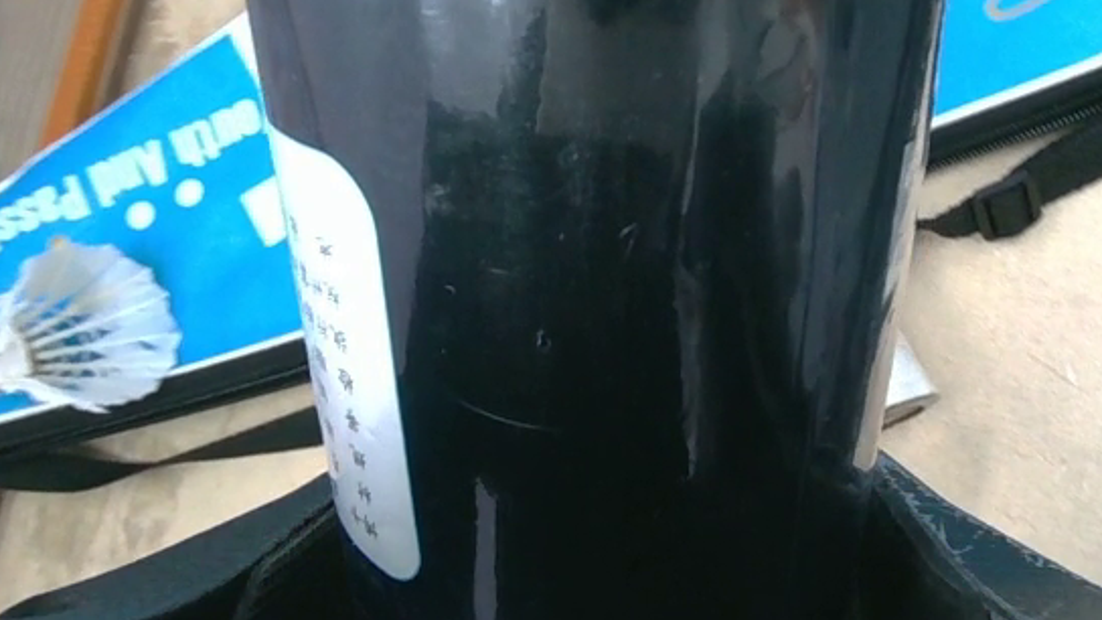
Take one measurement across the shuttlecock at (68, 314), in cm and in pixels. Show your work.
Actual span ≈ 6.2 cm
Opposite edges: (54, 403), (80, 246)
Span in the image = √((80 − 54)² + (403 − 246)²) = 159 px
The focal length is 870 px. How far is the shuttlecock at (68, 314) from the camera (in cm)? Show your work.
Depth = focal length × actual span ÷ span in the image = 870 × 6.2 ÷ 159 = 33.9 cm
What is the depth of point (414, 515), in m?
0.081
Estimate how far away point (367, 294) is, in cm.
7.3
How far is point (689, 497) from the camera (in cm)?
7.7
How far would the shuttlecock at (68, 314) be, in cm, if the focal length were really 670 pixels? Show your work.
Depth = focal length × actual span ÷ span in the image = 670 × 6.2 ÷ 159 = 26.1 cm
